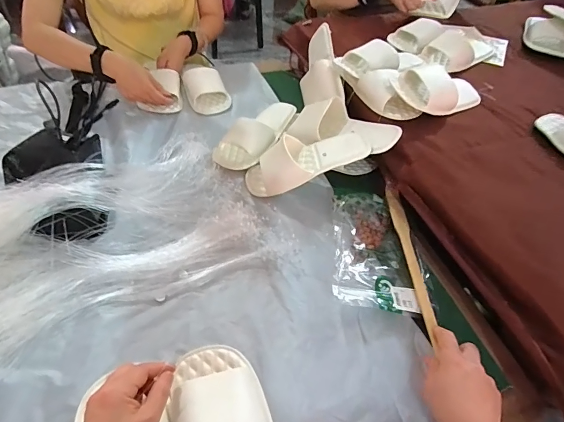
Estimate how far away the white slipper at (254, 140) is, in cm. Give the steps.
Edges: (284, 102), (225, 168)
Physical size parallel to the image plane ≈ 18.3 cm
Size in the image = √((284 − 225)² + (168 − 102)²) = 89 px
Focal length ≈ 380 px
Depth = focal length × physical size ÷ size in the image = 380 × 18.3 ÷ 89 = 78.1 cm
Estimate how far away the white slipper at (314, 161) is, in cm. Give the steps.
Edges: (246, 185), (360, 135)
Physical size parallel to the image plane ≈ 22.7 cm
Size in the image = √((360 − 246)² + (185 − 135)²) = 124 px
Depth = focal length × physical size ÷ size in the image = 380 × 22.7 ÷ 124 = 69.6 cm
